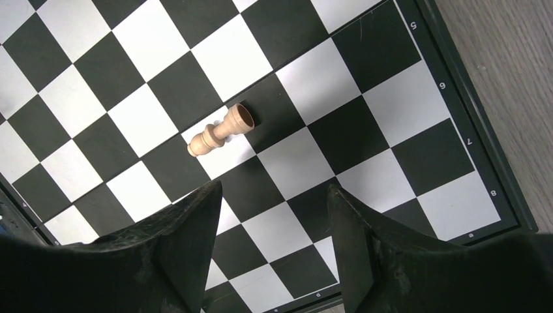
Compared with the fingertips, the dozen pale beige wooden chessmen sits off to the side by two centimetres to the left.
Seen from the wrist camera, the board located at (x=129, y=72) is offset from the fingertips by nine centimetres to the left.
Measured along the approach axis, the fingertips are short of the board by seven centimetres.
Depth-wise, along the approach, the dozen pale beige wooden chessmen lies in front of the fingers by three centimetres.
